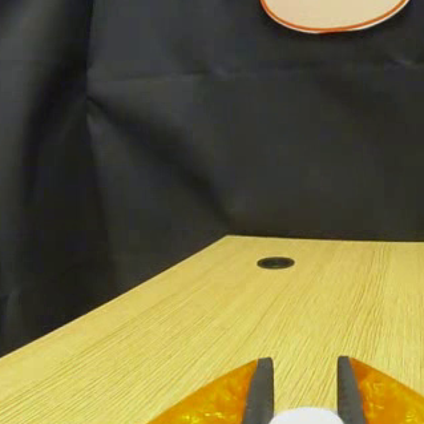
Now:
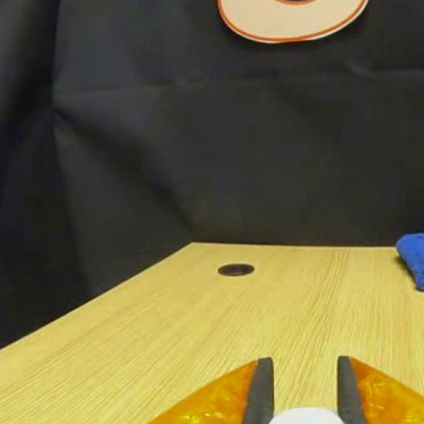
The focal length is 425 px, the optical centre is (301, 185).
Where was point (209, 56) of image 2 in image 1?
[249, 45]
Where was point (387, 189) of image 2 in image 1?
out of view
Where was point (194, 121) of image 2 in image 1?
[234, 112]
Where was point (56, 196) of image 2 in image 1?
[89, 186]
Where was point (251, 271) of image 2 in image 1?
[291, 265]
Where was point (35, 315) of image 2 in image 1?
[63, 308]
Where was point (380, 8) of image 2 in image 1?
out of view
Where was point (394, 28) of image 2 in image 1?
out of view
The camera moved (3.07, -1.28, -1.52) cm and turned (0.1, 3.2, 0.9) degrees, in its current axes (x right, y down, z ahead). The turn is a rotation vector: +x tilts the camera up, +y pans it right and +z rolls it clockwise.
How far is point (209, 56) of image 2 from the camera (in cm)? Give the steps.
Match in image 1: (249, 45)
Lens distortion: too large to triangulate
Depth ~ 69.6 cm
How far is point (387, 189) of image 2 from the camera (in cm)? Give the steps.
Match in image 1: out of view, so can't triangulate
Depth ~ 69.5 cm
